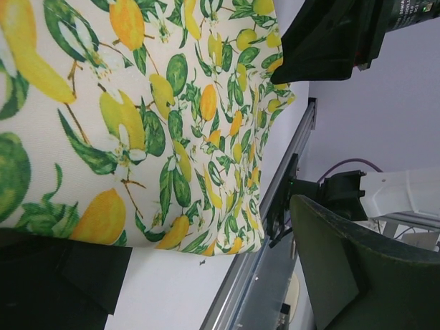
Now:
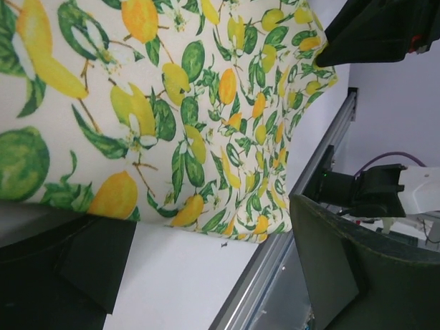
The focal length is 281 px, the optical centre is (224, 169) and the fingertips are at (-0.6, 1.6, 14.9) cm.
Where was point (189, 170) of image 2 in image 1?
[177, 188]
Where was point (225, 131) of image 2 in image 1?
[207, 148]
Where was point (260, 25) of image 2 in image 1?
[235, 44]
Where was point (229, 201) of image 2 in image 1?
[212, 222]
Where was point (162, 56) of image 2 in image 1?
[148, 66]
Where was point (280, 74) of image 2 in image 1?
[253, 93]
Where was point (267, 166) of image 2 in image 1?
[243, 185]
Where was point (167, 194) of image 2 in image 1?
[155, 215]
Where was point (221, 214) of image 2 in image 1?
[203, 236]
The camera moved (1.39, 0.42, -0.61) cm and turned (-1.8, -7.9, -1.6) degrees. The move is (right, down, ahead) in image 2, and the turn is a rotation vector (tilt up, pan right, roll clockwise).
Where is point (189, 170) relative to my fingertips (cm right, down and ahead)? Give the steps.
Same point in image 1: (177, 188)
Lens distortion: small
Corrected for the turn = (177, 188) rotated by (1.8, 7.9, 1.6) degrees = (216, 178)
Parallax in x = 216 - 189 = 27 px
Pixels from centre = 216 - 224 = -8 px
Depth = (focal length * move right - pixels from centre * move ahead) / parallax = (281 * 1.39 - (-8) * (-0.61)) / 27 = (390.59 - 4.88) / 27 = 385.71 / 27 = 14.3 cm
Right of the camera = (x - centre x) * depth / focal length = (189 - 224) * 14.3 / 281 = -1.8 cm
Down from the camera = (y - centre y) * depth / focal length = (170 - 169) * 14.3 / 281 = 0.1 cm
Offset = (right, down, depth) - fingertips = (-1.8, 0.1, 14.3) - (-0.6, 1.6, 14.9) = (-1.2, -1.5, -0.6) cm
Between the fingers? maybe
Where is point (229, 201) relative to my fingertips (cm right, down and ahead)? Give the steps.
Same point in image 1: (212, 222)
Lens distortion: small
Corrected for the turn = (212, 222) rotated by (1.8, 7.9, 1.6) degrees = (249, 213)
Parallax in x = 249 - 229 = 20 px
Pixels from centre = 249 - 224 = 25 px
Depth = (focal length * move right - pixels from centre * move ahead) / parallax = (281 * 1.39 - 25 * (-0.61)) / 20 = (390.59 - (-15.25)) / 20 = 405.84 / 20 = 20.3 cm
Right of the camera = (x - centre x) * depth / focal length = (229 - 224) * 20.3 / 281 = 0.4 cm
Down from the camera = (y - centre y) * depth / focal length = (201 - 169) * 20.3 / 281 = 2.3 cm
Offset = (right, down, depth) - fingertips = (0.4, 2.3, 20.3) - (-0.6, 1.6, 14.9) = (1.0, 0.7, 5.4) cm
Between the fingers? no
